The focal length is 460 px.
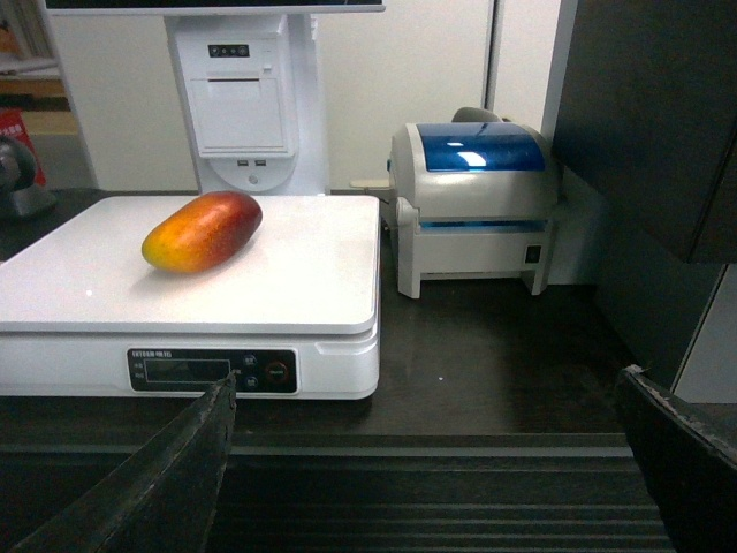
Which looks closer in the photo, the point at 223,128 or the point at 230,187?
the point at 223,128

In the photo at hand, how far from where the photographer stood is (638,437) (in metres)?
0.091

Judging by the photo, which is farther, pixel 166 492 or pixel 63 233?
pixel 63 233

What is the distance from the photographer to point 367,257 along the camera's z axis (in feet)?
1.452

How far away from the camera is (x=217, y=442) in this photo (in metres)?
0.089

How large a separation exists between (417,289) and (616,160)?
0.825ft

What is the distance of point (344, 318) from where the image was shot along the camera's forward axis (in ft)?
1.160

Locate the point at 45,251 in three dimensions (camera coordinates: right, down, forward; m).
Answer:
(-0.323, -0.035, 0.454)

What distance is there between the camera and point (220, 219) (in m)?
0.404

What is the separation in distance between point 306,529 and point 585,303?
377mm

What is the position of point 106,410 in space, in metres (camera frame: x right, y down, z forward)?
(-0.223, 0.103, 0.384)

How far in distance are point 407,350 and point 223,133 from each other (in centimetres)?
36.5

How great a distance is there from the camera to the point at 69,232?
497mm

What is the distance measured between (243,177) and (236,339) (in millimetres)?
356

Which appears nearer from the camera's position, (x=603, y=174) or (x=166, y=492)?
(x=166, y=492)

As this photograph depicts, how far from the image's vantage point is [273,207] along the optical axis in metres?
0.552

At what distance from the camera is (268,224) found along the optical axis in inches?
20.14

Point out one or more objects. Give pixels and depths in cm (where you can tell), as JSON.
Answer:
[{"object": "white scale", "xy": [289, 278]}, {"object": "mango", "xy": [204, 230], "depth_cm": 39.3}, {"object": "white-and-blue printer", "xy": [478, 202], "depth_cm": 48.3}]
